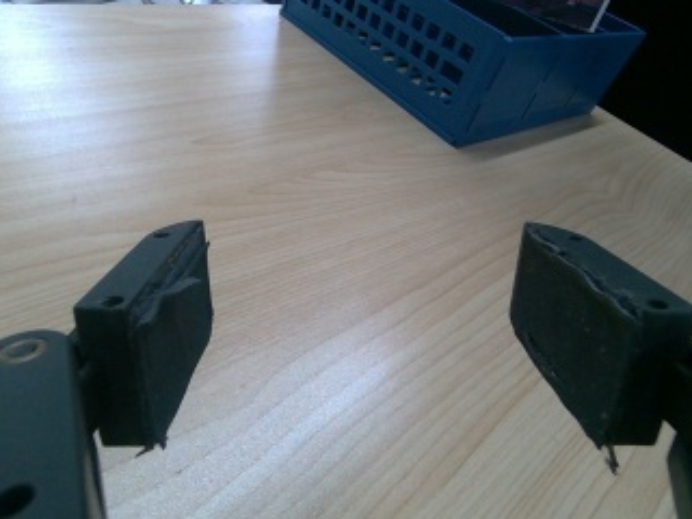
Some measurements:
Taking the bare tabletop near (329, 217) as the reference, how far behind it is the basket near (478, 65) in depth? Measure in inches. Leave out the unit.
2.7
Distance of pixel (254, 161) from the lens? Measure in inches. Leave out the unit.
11.6
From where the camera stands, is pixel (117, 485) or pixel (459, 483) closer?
pixel (117, 485)
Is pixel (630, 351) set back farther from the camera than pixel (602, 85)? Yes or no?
No.
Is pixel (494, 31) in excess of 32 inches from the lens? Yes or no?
No.
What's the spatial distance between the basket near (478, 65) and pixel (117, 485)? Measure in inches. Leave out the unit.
13.2
